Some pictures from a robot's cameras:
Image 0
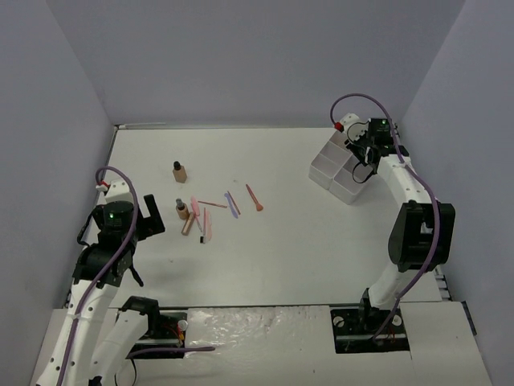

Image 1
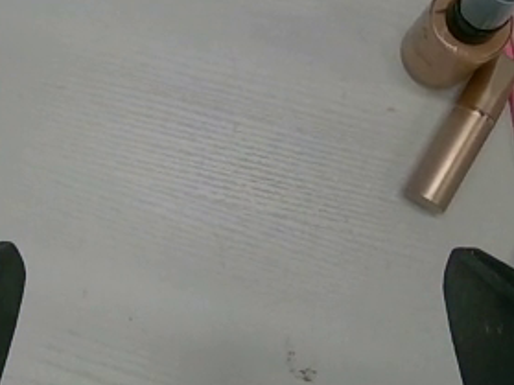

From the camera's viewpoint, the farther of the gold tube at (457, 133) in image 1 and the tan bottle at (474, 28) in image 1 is the gold tube.
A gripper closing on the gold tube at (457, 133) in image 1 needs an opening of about 0.8 inches.
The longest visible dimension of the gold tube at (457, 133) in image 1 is 3.2 inches.
